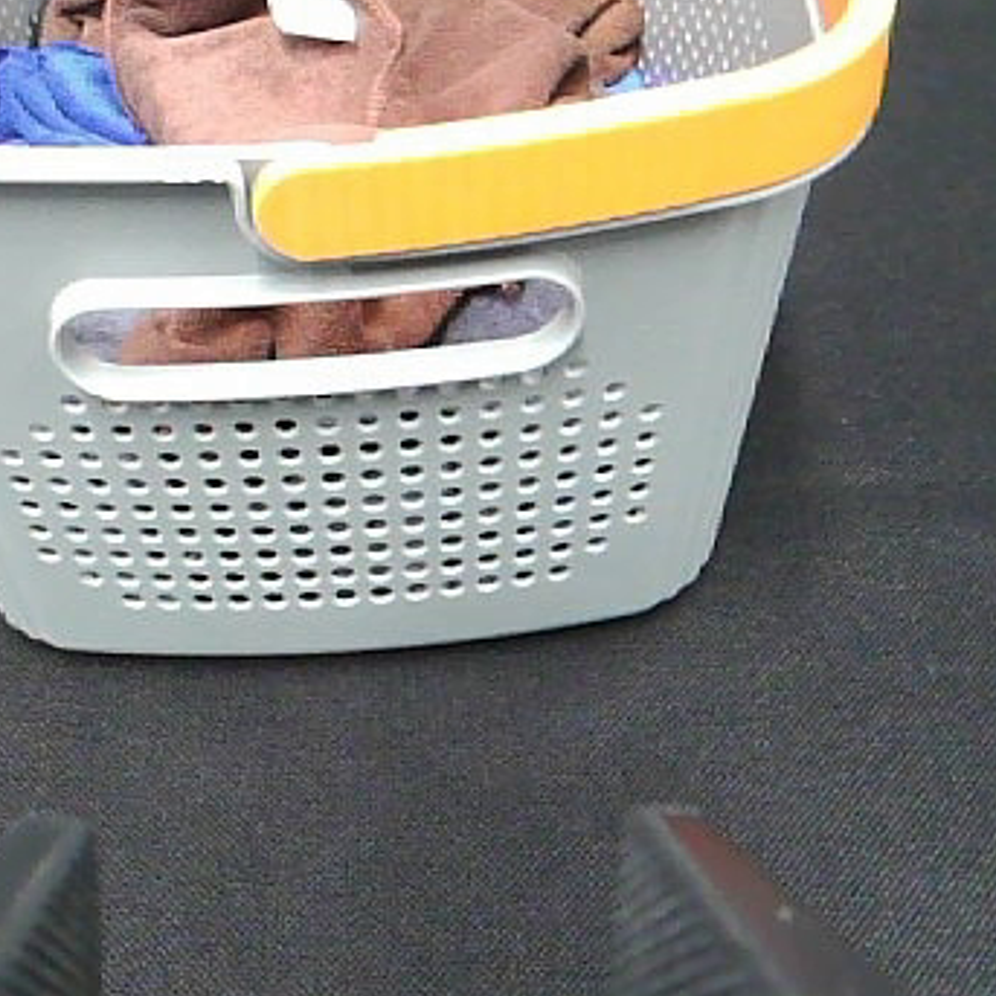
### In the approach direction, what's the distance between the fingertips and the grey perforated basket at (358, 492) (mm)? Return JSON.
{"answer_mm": 252}

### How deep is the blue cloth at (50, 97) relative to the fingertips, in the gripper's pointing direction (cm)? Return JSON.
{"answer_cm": 42}

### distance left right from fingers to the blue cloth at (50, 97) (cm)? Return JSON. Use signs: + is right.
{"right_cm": -10}

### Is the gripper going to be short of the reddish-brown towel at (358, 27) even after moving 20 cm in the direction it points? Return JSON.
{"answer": true}

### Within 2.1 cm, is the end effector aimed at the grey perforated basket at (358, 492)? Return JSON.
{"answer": false}

